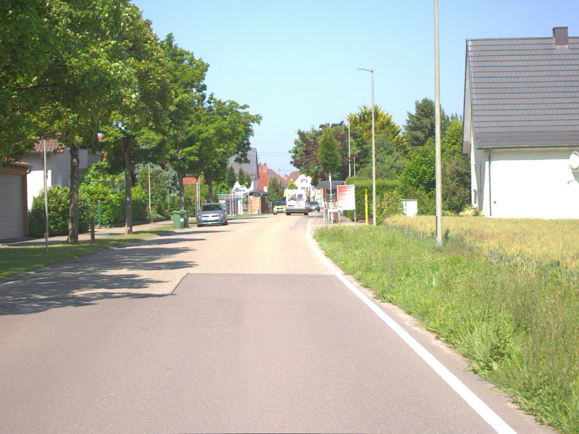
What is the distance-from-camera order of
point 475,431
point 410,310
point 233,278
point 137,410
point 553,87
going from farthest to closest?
point 553,87 > point 233,278 > point 410,310 > point 137,410 > point 475,431

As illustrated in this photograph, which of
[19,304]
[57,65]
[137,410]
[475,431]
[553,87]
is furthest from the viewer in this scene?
[553,87]

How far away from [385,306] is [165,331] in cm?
433

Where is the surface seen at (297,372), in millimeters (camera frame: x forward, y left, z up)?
(10779, -70, -1344)

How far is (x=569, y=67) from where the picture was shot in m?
65.1

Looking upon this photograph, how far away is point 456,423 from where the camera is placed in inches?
333

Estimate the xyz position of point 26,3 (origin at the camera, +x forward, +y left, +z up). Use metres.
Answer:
(18.88, 4.02, 3.24)

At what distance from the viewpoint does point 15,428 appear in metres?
8.23

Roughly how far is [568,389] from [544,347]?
1.43 metres

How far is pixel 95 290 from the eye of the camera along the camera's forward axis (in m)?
20.4

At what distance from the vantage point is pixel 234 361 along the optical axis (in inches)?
453

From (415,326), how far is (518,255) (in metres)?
9.35

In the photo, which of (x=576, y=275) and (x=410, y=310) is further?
(x=576, y=275)

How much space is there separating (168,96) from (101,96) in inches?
433

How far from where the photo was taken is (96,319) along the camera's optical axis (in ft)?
50.4

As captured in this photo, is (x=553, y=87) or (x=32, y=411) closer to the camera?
(x=32, y=411)

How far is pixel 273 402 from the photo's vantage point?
30.0ft

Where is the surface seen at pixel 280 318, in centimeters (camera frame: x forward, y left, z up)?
(1550, 12, -126)

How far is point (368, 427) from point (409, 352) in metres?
3.97

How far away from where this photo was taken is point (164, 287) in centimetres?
2093

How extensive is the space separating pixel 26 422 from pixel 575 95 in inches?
2307

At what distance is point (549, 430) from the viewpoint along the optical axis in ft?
26.8

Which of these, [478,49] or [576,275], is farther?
[478,49]
